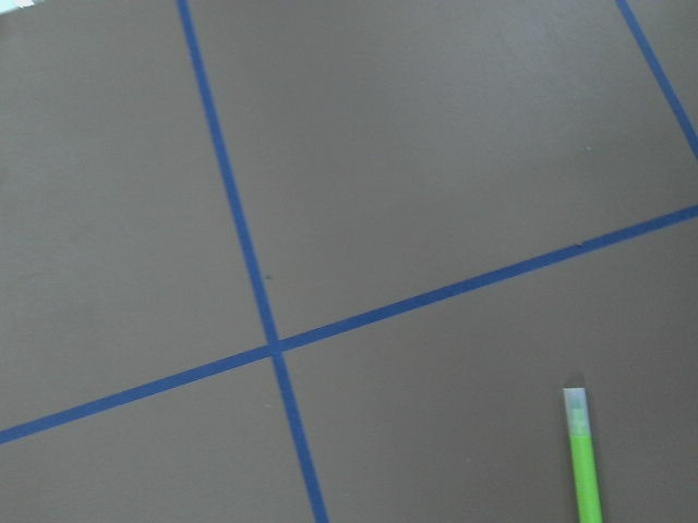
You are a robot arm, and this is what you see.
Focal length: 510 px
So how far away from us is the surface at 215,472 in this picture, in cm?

41.4 centimeters

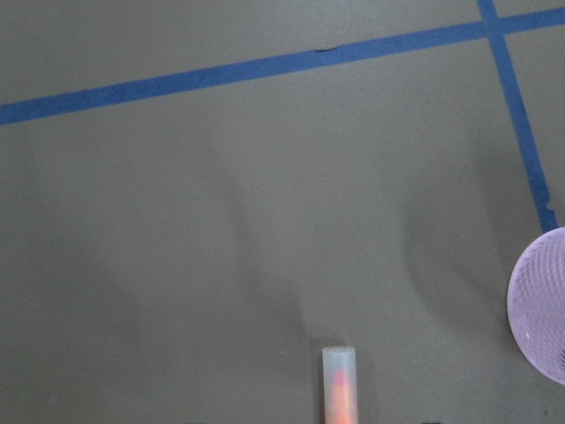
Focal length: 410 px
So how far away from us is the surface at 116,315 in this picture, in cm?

19.9 centimeters

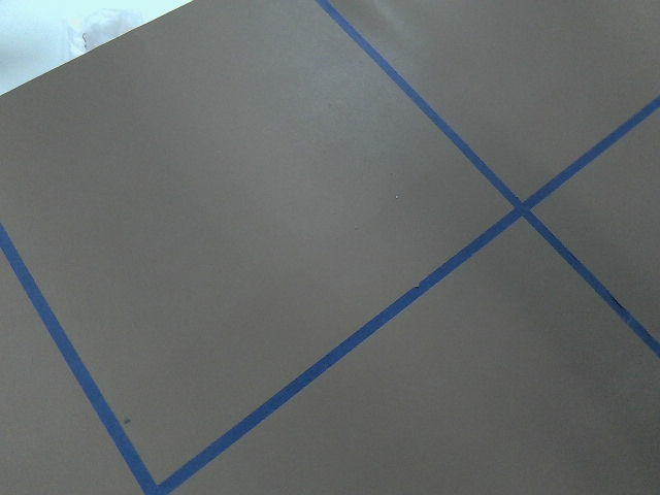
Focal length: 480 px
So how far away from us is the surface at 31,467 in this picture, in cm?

36.5 centimeters

